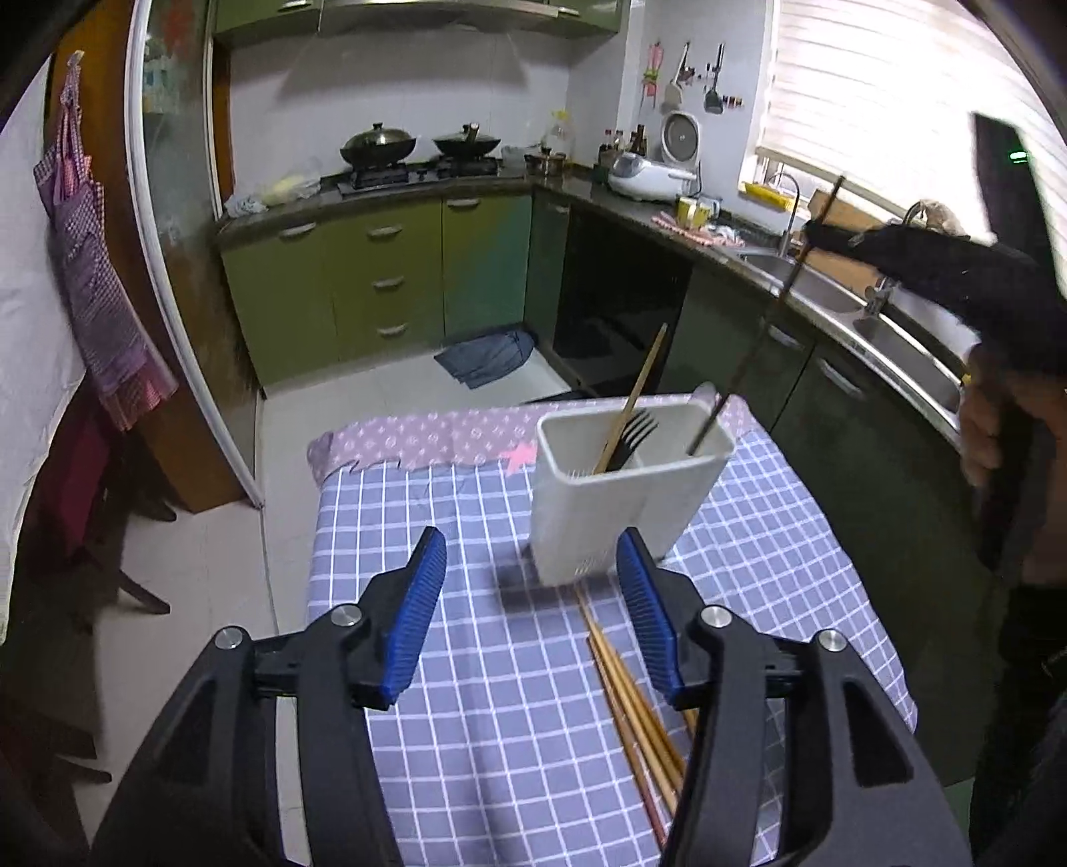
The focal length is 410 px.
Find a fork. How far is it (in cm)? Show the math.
Pixel: (639, 429)
Endpoints: (606, 465), (650, 415)
Apparent size = sqrt((650 - 606)**2 + (465 - 415)**2) = 67 px
Real size ~ 5.1 cm
Depth = focal length * real size / apparent size = 410 * 5.1 / 67 = 31.2 cm
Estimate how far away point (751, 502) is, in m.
0.446
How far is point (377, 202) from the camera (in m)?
1.255
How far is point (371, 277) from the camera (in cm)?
146.5
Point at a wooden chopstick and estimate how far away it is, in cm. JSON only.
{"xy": [624, 729], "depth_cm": 26.4}
